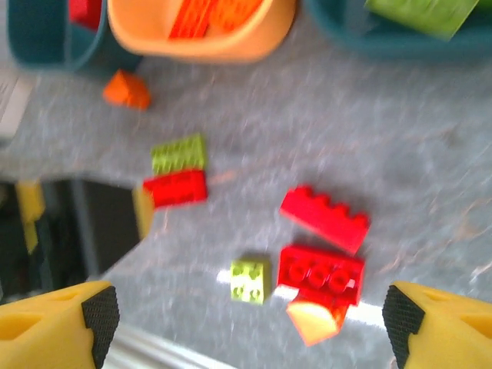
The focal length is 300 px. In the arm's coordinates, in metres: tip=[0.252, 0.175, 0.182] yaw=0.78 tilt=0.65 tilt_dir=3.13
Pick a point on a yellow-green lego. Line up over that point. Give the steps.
Yellow-green lego: pixel (250, 274)
Going straight down, the gripper lands at: (339, 230)
Gap right in the image ≈ -0.077 m
Gap up in the image ≈ -0.046 m
Image right, in the arm's axes = (cos(yaw), sin(yaw)) = (cos(0.78), sin(0.78)) = (0.711, 0.703)
Image up, in the arm's axes = (-sin(yaw), cos(yaw)) = (-0.703, 0.711)
Move = gap right · image right + gap up · image up = -0.077 · (0.711, 0.703) + (-0.046) · (-0.703, 0.711) = (-0.022, -0.087) m
New position = tip + move = (0.252, 0.175) + (-0.022, -0.087) = (0.230, 0.088) m
Length of the move = √((-0.022)² + (-0.087)²) = 0.090 m
Lined up before the move (within 0.02 m)? 0.090 ≥ 0.02, so no
